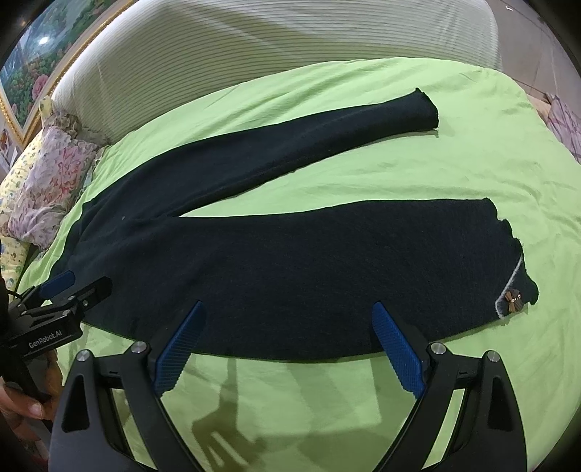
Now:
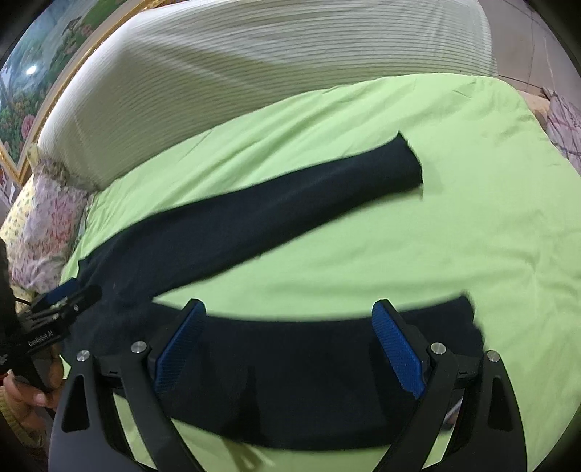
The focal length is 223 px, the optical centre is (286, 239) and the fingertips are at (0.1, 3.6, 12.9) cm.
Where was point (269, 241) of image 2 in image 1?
[301, 160]
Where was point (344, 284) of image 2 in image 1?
[379, 185]
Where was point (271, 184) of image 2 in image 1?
[302, 120]
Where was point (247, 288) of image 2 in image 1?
[280, 196]
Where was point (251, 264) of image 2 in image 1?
[284, 178]
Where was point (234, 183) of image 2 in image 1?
[263, 122]
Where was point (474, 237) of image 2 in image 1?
[484, 168]
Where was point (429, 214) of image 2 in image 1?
[446, 147]
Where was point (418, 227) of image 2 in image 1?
[437, 154]
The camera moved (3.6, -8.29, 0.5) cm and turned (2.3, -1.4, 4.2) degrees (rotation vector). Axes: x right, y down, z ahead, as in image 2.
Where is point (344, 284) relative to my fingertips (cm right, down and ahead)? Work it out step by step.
In image 1: (379, 185)
Lens distortion: small
Corrected for the turn = (379, 185) rotated by (-2.3, 1.4, -4.2) degrees = (381, 187)
Disparity in y = 187 - 284 = -97 px
Pixels from centre = 187 - 239 = -52 px
Depth = (focal length · move down - pixels from centre · move ahead) / disparity = (223 · (-8.29) - (-52) · 0.5) / (-97) = (-1848.67 - (-26)) / (-97) = -1822.67 / (-97) = 18.8 cm
Right of the camera ≈ 5.0 cm
Down from the camera ≈ 3.9 cm
From the fingertips = (right, down, depth) - fingertips = (5.0, 3.9, 18.8) - (0.1, 3.6, 12.9) = (4.9, 0.3, 5.9) cm
Would the fingertips close on that exact spot? no
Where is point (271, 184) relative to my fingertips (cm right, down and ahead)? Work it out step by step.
In image 1: (302, 120)
Lens distortion: too large to triangulate
Depth by eye ≈ 27.1 cm
Right of the camera = (x - centre x) · depth / focal length = (271 - 286) · 27.1 / 223 = -1.8 cm
Down from the camera = (y - centre y) · depth / focal length = (184 - 239) · 27.1 / 223 = -6.7 cm
From the fingertips = (right, down, depth) - fingertips = (-1.8, -6.7, 27.1) - (0.1, 3.6, 12.9) = (-1.9, -10.3, 14.2) cm
Would the fingertips close on that exact spot? no
